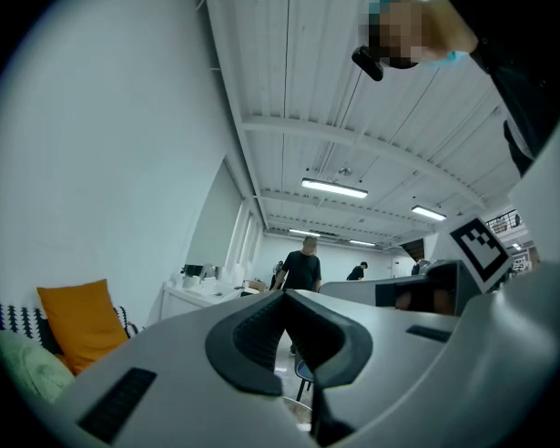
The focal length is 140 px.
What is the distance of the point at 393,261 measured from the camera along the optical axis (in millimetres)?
4480

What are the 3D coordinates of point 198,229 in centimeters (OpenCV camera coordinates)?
(-105.9, 7.8, 162.6)

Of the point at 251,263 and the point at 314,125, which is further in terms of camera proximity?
the point at 251,263

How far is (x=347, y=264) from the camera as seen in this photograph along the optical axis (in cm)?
452.7

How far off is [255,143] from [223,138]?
0.635m

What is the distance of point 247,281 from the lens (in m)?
3.519

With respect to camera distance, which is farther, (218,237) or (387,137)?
(218,237)

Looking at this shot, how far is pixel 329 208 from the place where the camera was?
10.676 feet

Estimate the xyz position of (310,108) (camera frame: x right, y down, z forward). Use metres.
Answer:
(0.369, -1.383, 1.334)

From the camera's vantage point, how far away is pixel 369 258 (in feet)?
14.973

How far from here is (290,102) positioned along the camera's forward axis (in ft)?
4.277

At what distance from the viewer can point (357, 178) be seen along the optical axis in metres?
2.293

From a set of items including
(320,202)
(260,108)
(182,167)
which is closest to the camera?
(182,167)

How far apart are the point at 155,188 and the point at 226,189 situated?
154.8 centimetres

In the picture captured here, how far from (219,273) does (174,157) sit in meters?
2.414

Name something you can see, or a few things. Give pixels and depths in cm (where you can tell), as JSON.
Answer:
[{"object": "orange cushion", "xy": [76, 319]}, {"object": "standing person", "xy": [305, 265], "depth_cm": 178.1}]

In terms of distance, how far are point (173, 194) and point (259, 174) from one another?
81.31 inches

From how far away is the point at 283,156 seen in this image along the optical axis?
7.205 feet
